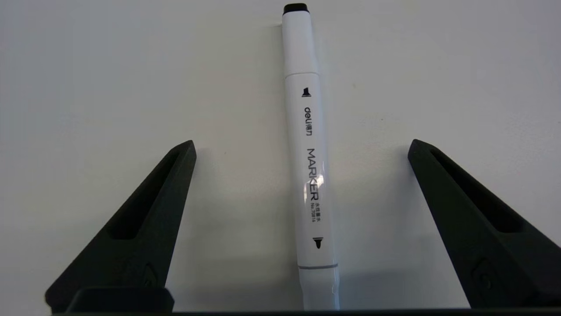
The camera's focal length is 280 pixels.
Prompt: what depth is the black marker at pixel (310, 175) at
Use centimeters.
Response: 12.2

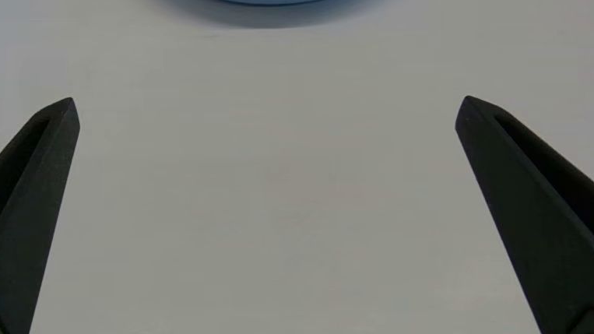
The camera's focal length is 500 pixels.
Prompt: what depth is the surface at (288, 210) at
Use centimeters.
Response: 22.8

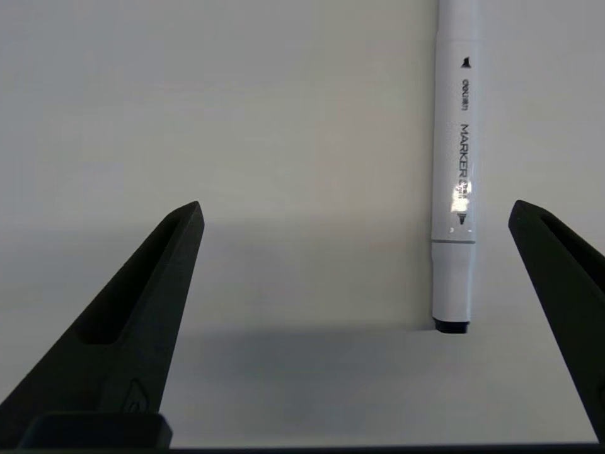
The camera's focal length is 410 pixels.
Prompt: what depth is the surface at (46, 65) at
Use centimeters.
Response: 18.3

